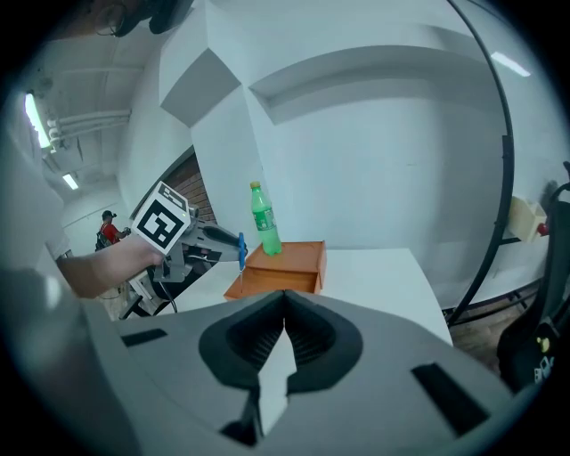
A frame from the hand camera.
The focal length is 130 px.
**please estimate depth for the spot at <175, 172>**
around 1.016 m

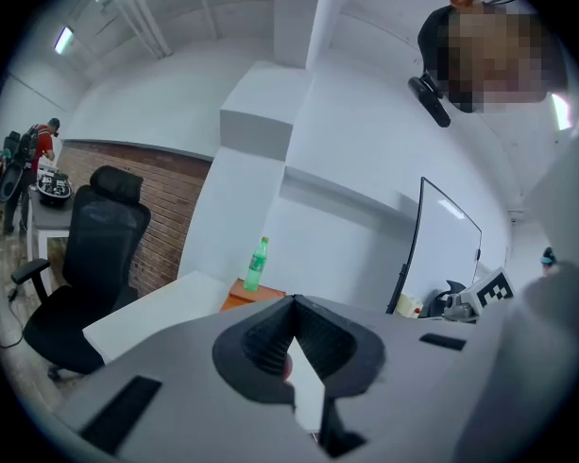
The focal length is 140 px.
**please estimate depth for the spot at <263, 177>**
around 0.722 m

